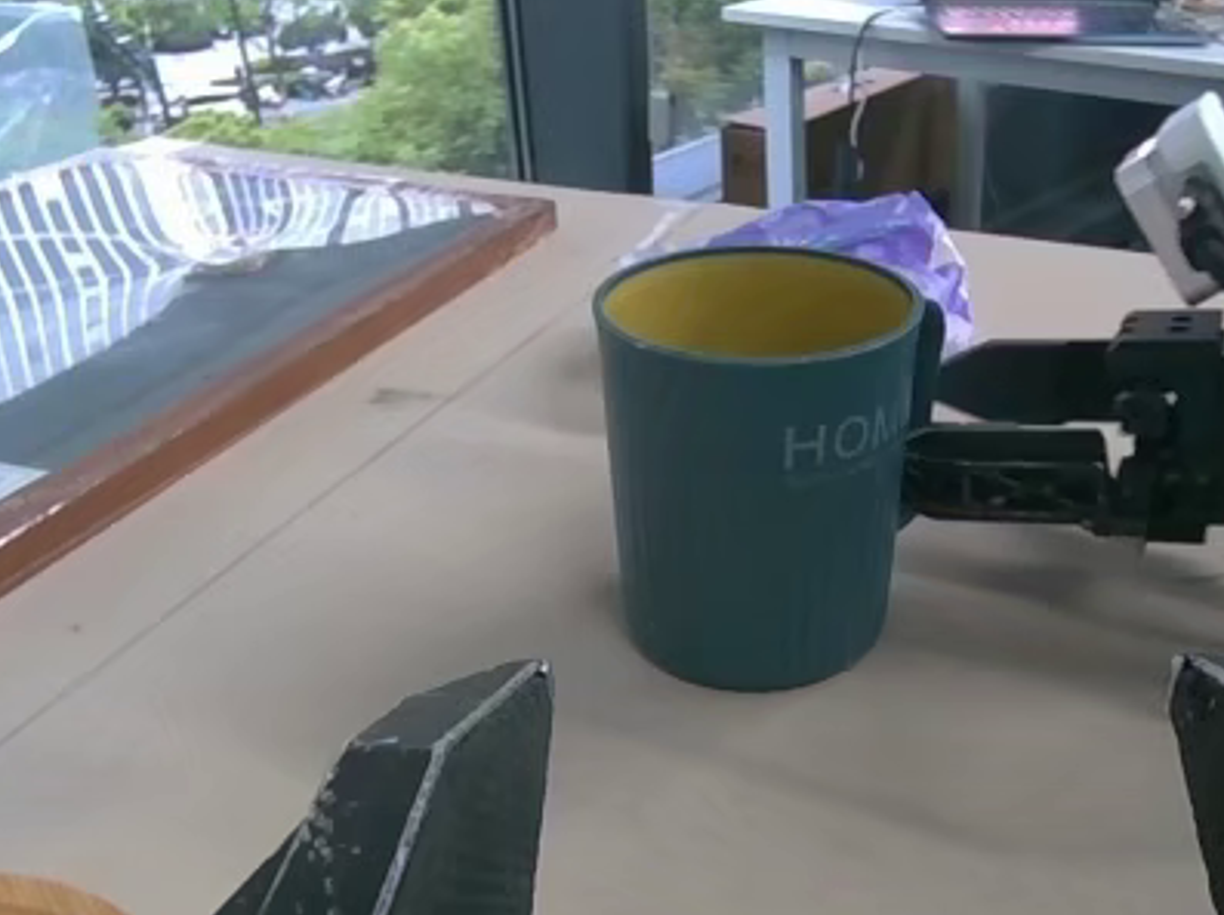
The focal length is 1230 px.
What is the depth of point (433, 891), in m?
0.071
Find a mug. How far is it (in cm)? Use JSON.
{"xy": [769, 374], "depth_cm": 27.2}
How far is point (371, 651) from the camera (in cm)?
33.4
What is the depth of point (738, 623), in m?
0.309
